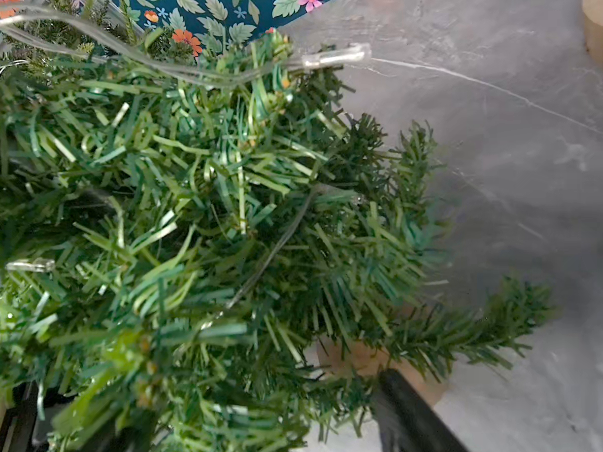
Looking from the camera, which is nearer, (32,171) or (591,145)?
(32,171)

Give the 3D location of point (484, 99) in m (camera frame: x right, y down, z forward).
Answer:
(0.198, -0.132, 0.396)

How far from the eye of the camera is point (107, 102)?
4.00 inches

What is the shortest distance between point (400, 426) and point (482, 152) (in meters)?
0.349

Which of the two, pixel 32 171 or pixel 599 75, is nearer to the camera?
pixel 32 171

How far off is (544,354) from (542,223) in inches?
3.92

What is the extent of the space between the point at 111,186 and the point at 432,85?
431mm

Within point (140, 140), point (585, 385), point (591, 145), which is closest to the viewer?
point (140, 140)

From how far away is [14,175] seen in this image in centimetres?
9.3

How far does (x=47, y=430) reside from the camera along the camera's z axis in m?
0.220

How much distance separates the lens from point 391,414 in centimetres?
9.5

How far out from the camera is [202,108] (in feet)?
0.341

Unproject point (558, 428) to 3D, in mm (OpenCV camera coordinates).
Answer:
(173, 129, 275)

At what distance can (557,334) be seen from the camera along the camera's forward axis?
11.54 inches

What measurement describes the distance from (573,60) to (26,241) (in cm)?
46.3

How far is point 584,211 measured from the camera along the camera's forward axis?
0.311 metres

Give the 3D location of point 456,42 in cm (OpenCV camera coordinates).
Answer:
(19.3, -21.9, 44.7)

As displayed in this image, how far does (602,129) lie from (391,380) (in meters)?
0.345

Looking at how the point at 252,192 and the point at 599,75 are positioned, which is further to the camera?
the point at 599,75

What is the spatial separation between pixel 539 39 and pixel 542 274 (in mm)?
241

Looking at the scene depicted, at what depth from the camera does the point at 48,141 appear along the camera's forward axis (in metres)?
0.096

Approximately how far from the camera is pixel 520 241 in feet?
1.080

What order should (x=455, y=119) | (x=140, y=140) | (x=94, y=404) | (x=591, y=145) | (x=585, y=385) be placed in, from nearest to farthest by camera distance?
(x=94, y=404) → (x=140, y=140) → (x=585, y=385) → (x=591, y=145) → (x=455, y=119)
